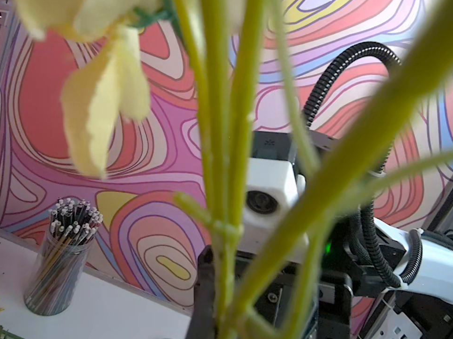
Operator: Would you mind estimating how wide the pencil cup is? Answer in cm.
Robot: about 7.7 centimeters
